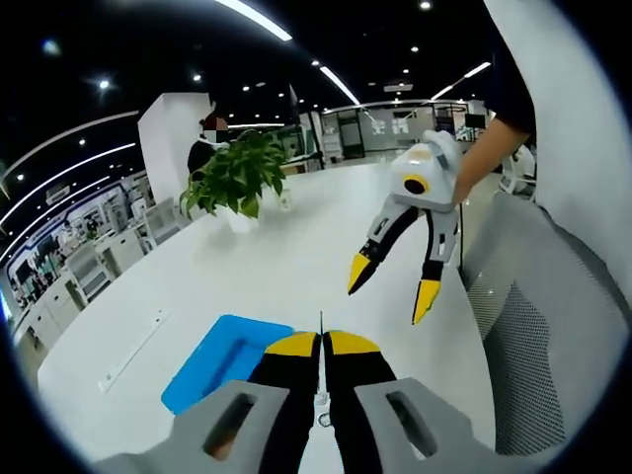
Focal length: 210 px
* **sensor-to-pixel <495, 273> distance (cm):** 24.2
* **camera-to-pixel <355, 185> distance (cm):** 101.8
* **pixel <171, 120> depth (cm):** 219.5
